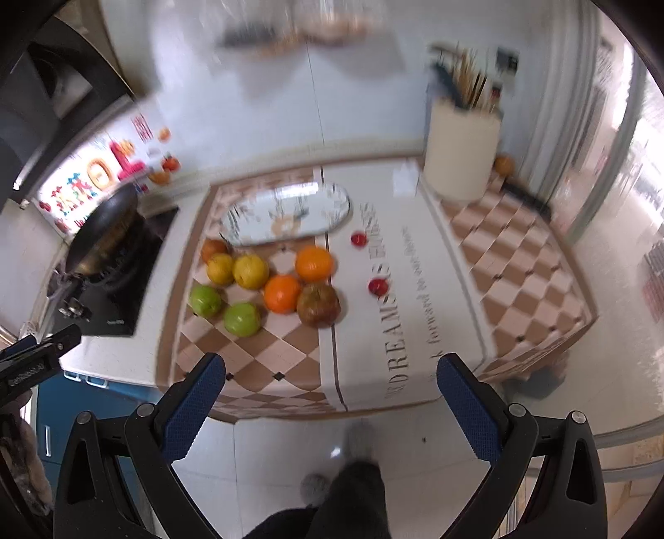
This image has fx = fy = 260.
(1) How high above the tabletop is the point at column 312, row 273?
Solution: about 32mm
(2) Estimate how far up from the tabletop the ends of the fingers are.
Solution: about 230mm
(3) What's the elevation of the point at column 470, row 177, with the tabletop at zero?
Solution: about 71mm
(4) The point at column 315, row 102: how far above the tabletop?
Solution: about 171mm
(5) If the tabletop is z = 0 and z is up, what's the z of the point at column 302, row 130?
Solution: about 96mm
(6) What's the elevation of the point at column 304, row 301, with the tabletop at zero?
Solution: about 49mm
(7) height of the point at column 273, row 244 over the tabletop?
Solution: about 0mm
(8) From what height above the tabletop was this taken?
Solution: about 357mm
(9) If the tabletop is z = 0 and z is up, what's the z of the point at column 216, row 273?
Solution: about 41mm
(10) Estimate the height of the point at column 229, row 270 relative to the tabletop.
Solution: about 33mm
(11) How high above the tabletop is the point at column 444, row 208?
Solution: about 0mm
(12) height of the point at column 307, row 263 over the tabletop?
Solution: about 40mm
